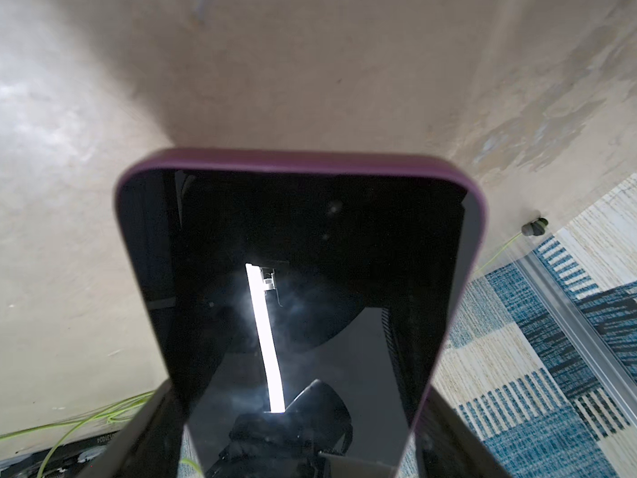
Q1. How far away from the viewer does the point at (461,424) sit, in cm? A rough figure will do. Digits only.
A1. 8

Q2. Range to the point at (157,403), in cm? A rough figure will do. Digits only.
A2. 8

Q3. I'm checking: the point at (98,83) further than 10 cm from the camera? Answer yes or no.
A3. no

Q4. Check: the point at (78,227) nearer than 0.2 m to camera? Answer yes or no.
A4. yes

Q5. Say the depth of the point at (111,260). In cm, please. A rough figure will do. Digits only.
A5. 10

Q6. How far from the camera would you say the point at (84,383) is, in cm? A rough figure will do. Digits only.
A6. 19

